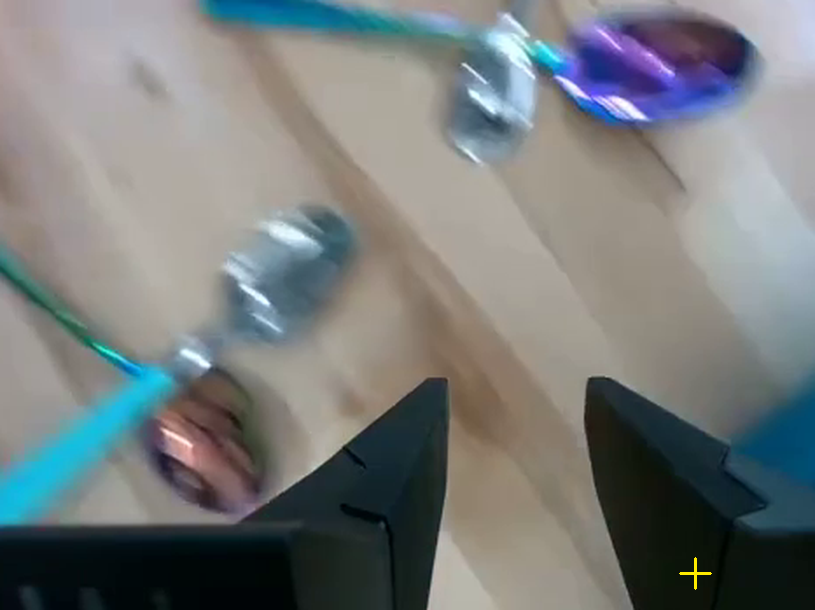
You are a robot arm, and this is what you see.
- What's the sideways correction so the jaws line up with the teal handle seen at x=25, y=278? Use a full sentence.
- The lateral move that lines the hand up with the teal handle seen at x=25, y=278 is 181 mm to the left.
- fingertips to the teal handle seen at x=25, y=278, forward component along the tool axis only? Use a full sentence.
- Along where the gripper points, the separation between its tips and the teal handle seen at x=25, y=278 is 108 mm.
